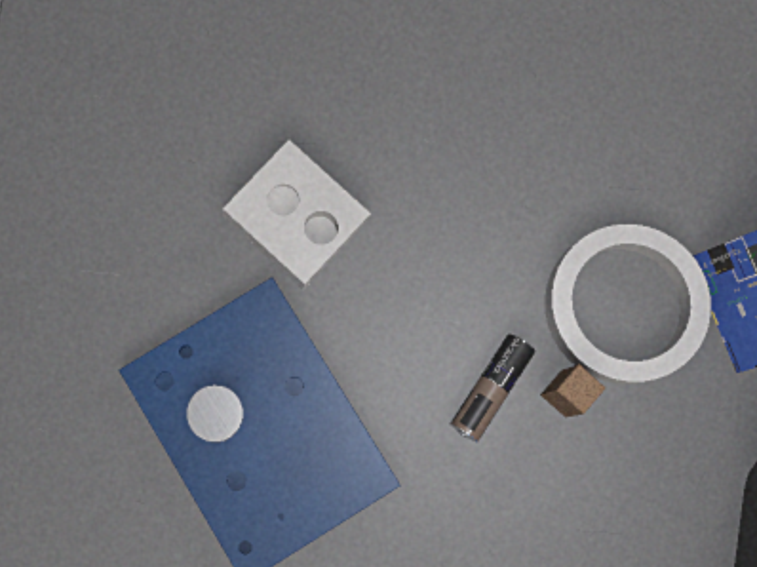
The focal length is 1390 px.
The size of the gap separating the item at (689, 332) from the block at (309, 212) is 12.5 centimetres.
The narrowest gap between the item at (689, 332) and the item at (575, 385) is 0.9 centimetres.
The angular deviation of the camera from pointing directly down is 9°.
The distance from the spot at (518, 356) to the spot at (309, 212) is 16.2 centimetres.
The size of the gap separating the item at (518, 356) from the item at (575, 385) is 1.8 centimetres.
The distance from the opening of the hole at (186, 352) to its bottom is 1.2 centimetres.
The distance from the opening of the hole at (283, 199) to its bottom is 0.8 centimetres.
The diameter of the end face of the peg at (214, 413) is 3.5 centimetres.
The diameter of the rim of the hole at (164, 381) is 1.2 centimetres.
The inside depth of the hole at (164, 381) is 0.5 centimetres.
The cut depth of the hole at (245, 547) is 1.0 centimetres.
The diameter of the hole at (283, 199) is 2.1 centimetres.
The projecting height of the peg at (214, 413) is 1.8 centimetres.
